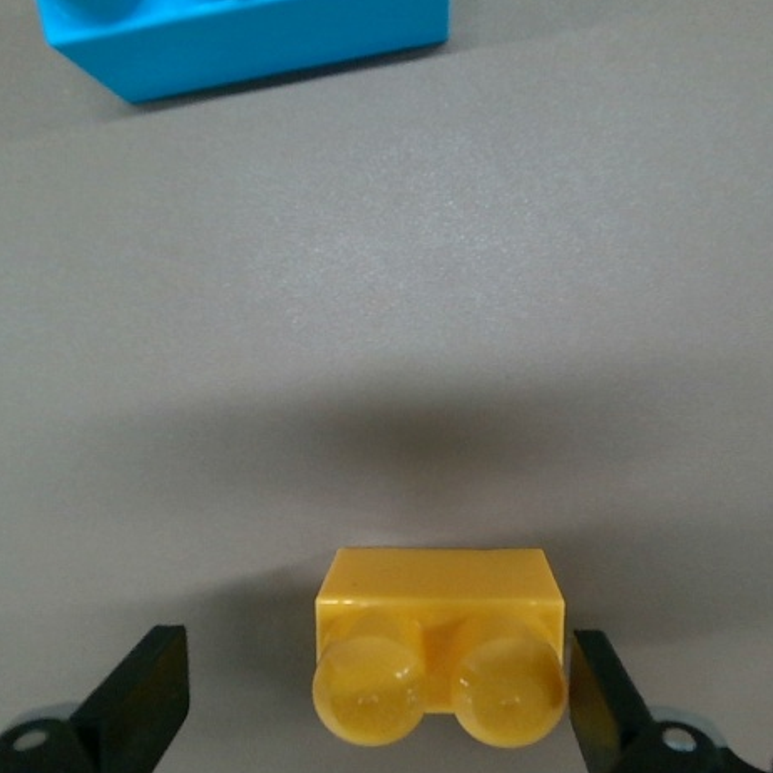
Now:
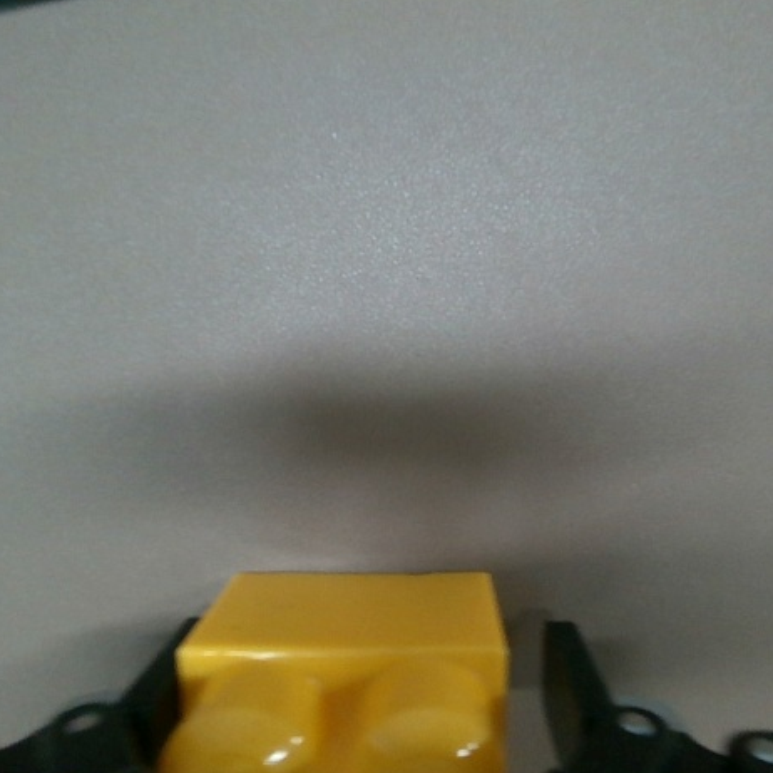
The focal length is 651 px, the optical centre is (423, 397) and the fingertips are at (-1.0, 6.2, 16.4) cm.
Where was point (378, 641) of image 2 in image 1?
[463, 595]
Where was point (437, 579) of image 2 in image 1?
[503, 553]
